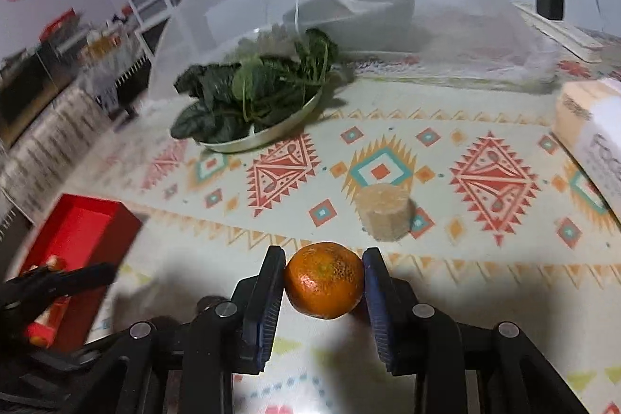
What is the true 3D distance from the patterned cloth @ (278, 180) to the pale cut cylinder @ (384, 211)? about 116 millimeters
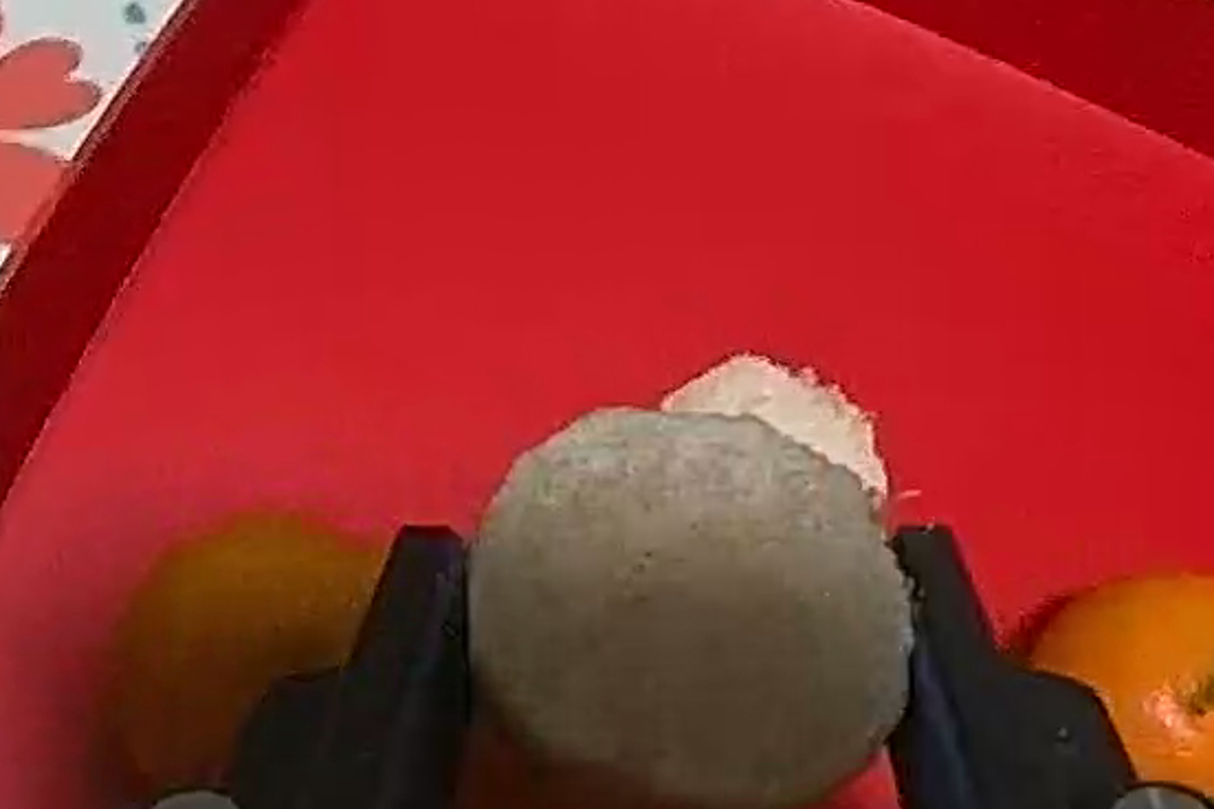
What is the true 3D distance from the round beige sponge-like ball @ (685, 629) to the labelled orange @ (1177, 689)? about 80 millimeters
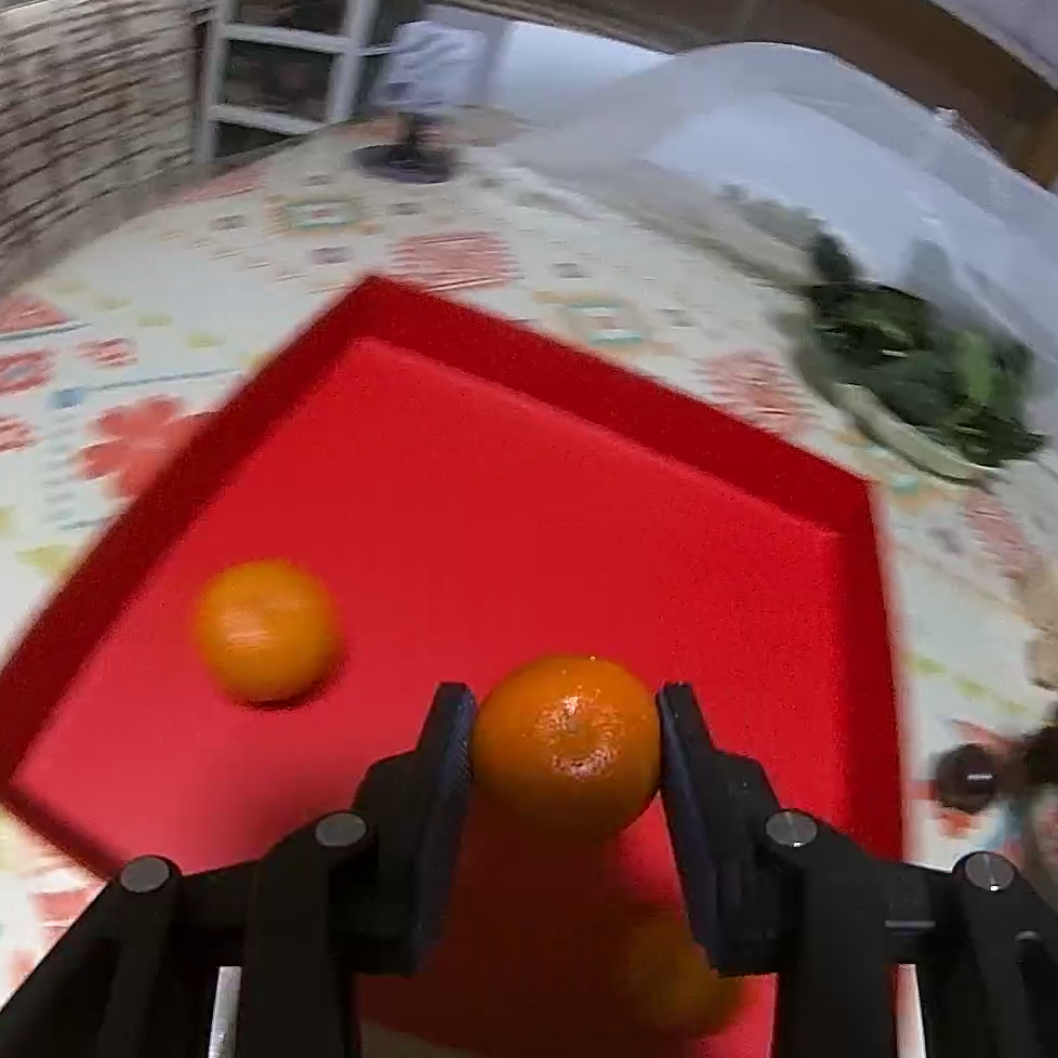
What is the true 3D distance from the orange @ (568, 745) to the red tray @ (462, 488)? about 146 millimeters
